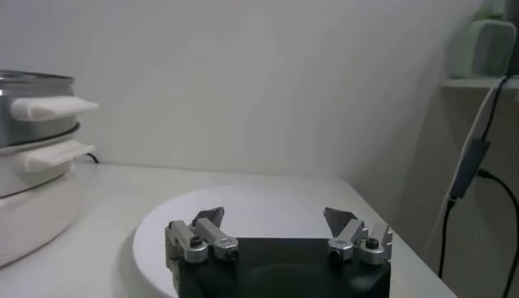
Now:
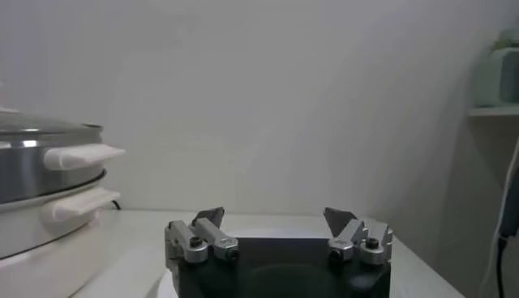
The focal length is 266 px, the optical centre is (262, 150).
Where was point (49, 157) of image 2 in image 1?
[17, 107]
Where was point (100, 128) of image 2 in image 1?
[71, 79]
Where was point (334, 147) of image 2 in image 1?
[311, 110]
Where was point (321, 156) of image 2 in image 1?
[298, 119]
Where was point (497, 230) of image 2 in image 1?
[449, 191]
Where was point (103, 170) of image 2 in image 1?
[77, 123]
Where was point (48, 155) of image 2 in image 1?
[15, 105]
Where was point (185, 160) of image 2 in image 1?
[162, 117]
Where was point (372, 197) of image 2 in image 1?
[343, 160]
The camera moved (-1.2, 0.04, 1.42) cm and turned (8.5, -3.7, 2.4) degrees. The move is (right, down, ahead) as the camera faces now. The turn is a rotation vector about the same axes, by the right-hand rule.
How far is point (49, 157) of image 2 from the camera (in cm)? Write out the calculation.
Match in image 1: (17, 107)
Lens distortion: small
With the camera's turn undone = (17, 107) rotated by (-8.5, 3.7, -2.4) degrees = (48, 157)
Disparity in x = 48 - 49 = -1 px, too small to triangulate
Depth by eye ≈ 29.2 cm
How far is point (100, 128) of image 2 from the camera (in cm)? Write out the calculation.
Match in image 1: (71, 79)
Lens distortion: small
With the camera's turn undone = (71, 79) rotated by (-8.5, 3.7, -2.4) degrees = (98, 129)
Disparity in x = 98 - 100 = -2 px, too small to triangulate
Depth by eye ≈ 38.8 cm
